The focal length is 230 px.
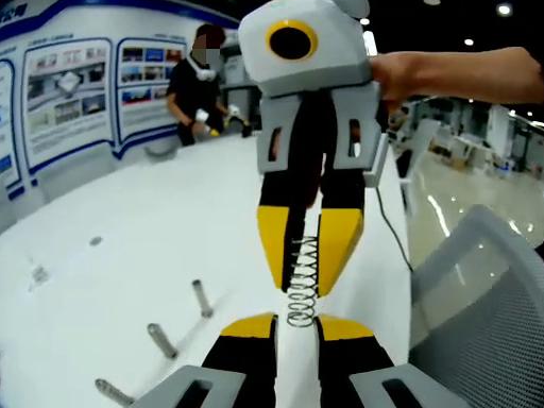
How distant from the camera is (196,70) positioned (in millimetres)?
1234

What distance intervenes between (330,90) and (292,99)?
27 mm

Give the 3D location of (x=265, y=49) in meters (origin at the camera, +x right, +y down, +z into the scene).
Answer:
(-0.006, -0.086, 0.104)

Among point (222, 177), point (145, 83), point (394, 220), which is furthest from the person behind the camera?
point (145, 83)

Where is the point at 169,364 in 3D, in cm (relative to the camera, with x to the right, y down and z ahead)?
(-11.9, 17.5, 18.4)

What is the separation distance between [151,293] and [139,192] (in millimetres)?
462

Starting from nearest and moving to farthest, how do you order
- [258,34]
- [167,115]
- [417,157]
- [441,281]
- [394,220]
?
[258,34]
[441,281]
[394,220]
[417,157]
[167,115]

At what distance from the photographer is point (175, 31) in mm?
1886

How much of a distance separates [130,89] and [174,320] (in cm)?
236.8

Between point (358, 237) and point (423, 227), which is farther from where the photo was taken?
point (423, 227)

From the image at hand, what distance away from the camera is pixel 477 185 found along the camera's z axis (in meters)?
3.152

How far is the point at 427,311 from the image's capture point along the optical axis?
0.788 feet

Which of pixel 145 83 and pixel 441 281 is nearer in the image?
pixel 441 281

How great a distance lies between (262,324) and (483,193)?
186.54 inches

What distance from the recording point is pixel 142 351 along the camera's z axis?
0.635 ft

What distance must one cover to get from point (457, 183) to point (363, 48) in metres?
4.687

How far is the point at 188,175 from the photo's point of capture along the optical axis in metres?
0.771

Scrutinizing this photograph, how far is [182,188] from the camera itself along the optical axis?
0.653 meters

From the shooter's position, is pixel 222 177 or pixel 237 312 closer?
pixel 237 312

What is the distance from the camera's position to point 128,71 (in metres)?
1.615

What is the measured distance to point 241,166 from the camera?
33.79 inches

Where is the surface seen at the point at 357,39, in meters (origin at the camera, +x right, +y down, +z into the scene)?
(0.045, -0.093, 0.095)

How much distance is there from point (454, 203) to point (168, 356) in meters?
3.537
